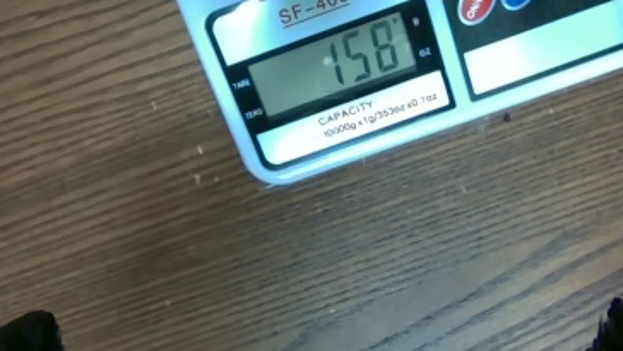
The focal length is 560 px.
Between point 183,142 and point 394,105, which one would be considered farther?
point 183,142

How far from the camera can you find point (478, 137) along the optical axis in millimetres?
202

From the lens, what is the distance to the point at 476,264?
213 millimetres

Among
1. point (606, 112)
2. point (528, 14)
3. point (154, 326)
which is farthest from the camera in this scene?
point (154, 326)

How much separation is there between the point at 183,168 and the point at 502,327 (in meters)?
0.14

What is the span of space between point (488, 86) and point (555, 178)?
5.0 cm

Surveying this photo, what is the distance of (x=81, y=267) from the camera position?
217 mm

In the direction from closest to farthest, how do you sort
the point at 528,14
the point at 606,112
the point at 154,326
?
the point at 528,14
the point at 606,112
the point at 154,326

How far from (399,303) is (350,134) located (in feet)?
0.24

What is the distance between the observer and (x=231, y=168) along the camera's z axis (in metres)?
0.21

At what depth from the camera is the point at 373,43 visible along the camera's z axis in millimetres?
177

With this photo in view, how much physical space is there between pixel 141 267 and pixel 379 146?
0.10 m

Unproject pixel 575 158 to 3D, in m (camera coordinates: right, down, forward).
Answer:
(0.099, -0.006, 0.203)

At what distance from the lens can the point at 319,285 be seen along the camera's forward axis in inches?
8.53

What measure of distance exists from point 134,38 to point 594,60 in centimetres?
15.8

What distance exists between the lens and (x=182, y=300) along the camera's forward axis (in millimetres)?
220

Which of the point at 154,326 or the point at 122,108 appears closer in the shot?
the point at 122,108

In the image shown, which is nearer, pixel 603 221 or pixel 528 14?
pixel 528 14

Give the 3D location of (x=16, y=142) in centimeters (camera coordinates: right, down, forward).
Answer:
(-10.7, -1.2, 20.6)

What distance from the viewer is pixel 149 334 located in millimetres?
223

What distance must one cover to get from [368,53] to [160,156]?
0.280ft

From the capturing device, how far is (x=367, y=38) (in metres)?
0.18

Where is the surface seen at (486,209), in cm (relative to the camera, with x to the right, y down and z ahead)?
(6.6, 1.3, 20.8)
